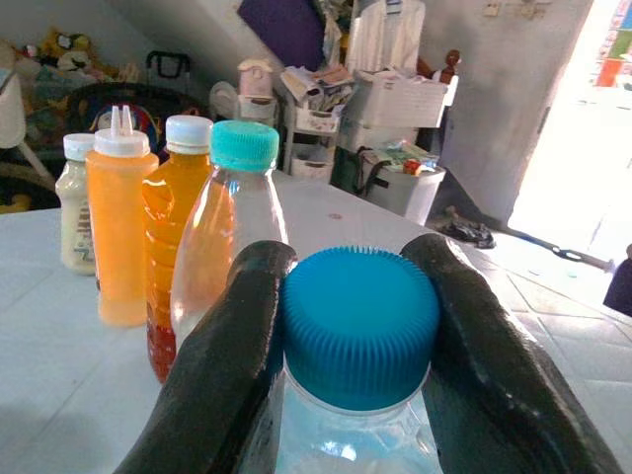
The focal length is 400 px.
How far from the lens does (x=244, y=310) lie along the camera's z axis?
0.066 meters

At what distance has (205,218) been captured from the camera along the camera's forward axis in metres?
0.179

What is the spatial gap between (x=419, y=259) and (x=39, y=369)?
320 mm

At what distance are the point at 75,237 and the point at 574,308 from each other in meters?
0.601

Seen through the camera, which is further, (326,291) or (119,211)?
(119,211)

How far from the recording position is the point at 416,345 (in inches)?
2.63

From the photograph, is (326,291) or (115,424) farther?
(115,424)

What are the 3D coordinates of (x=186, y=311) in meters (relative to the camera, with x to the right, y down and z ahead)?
(-0.060, 0.037, 0.189)

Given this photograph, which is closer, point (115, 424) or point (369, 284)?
point (369, 284)

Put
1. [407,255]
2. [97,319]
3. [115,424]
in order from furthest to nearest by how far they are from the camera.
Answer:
[97,319] → [115,424] → [407,255]

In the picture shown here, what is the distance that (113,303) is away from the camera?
0.333m

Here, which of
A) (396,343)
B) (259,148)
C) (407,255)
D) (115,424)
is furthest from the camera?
(115,424)

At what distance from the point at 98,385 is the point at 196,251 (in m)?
0.181

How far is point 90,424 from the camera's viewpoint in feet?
0.856

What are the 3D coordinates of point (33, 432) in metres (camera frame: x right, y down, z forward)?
(-0.175, 0.125, 0.250)

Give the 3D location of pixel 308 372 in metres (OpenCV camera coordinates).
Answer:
(-0.001, 0.025, 0.070)

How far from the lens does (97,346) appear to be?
324 mm

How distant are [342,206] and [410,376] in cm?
70.6

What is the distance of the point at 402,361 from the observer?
0.066m

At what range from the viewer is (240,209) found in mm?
177

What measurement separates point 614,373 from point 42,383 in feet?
1.695

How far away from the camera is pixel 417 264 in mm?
84

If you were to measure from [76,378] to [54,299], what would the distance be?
0.109 m
